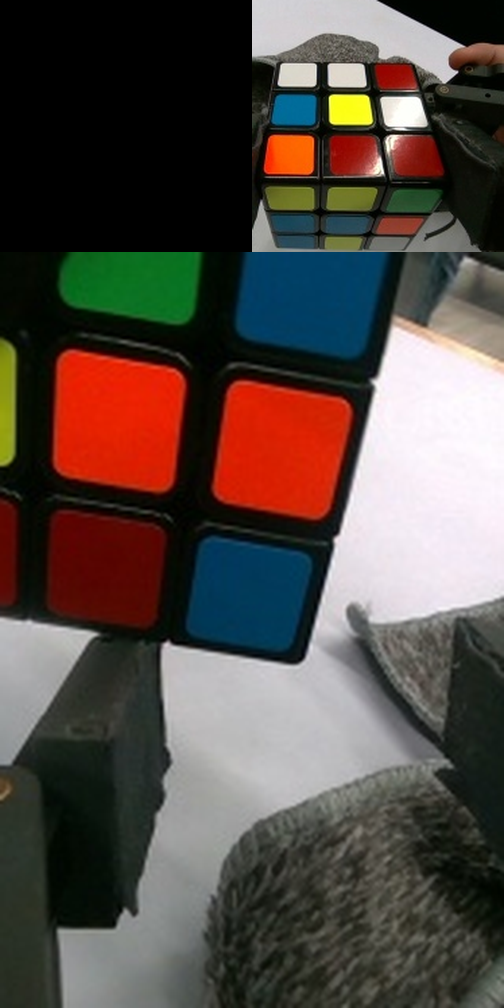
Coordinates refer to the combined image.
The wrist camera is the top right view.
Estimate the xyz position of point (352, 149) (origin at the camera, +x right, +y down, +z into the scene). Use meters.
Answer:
(-0.008, 0.007, 0.091)

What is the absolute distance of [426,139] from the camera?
0.099 meters

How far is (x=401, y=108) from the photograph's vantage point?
0.345 feet

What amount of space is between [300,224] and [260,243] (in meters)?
0.089

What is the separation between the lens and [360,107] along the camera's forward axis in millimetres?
103

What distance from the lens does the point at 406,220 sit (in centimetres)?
10.1

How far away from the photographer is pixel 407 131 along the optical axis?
0.325ft

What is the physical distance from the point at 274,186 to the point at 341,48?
0.165m

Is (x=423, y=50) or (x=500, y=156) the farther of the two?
(x=423, y=50)

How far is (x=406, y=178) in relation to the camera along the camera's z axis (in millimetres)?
88

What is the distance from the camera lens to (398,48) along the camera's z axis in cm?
40.0

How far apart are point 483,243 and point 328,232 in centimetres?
5.0

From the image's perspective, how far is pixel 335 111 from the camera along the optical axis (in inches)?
3.92

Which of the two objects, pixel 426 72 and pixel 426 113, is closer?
pixel 426 113

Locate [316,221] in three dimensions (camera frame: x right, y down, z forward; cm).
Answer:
(-2.1, 3.2, 9.6)

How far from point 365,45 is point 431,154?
0.618 ft

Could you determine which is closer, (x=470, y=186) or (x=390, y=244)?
(x=470, y=186)

